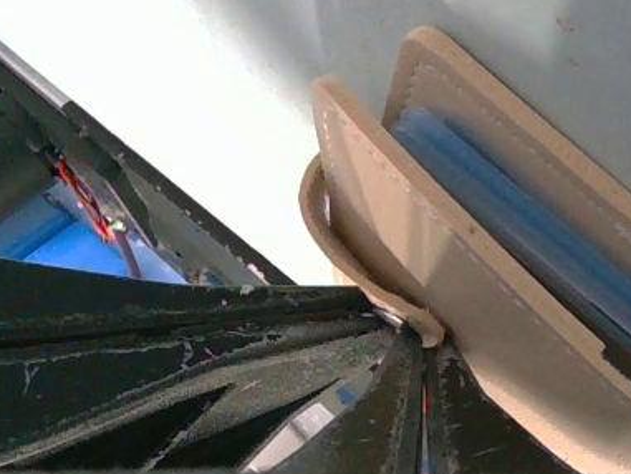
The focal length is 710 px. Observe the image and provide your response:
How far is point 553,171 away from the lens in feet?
0.303

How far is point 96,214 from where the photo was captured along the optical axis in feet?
1.416

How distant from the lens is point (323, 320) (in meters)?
0.138

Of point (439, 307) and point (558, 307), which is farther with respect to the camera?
point (439, 307)

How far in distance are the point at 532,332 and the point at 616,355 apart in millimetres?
12

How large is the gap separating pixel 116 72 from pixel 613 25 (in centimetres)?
20.3

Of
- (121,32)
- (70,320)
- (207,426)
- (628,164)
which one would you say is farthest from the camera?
(121,32)

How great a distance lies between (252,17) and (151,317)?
60 millimetres

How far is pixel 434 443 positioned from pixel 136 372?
5.4cm

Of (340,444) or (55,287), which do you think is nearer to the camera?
(340,444)

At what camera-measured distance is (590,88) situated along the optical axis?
82 mm

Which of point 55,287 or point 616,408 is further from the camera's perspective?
point 55,287

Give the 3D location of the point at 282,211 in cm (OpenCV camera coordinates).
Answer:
(-0.9, -0.7, 21.3)

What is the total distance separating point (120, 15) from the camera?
0.206 meters

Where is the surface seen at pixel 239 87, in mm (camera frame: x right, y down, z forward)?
(-17, -35, 172)

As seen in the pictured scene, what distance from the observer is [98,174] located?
0.374m

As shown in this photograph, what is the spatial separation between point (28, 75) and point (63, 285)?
0.298 m

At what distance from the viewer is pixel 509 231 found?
0.321 feet

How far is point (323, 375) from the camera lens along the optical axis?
0.146 metres

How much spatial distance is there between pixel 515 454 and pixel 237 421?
78 millimetres

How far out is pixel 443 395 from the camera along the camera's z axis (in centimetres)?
10.3

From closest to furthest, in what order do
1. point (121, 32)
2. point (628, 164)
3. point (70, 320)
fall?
point (628, 164) → point (70, 320) → point (121, 32)

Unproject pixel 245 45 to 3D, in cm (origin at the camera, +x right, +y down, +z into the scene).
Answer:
(-1.4, -4.0, 15.3)
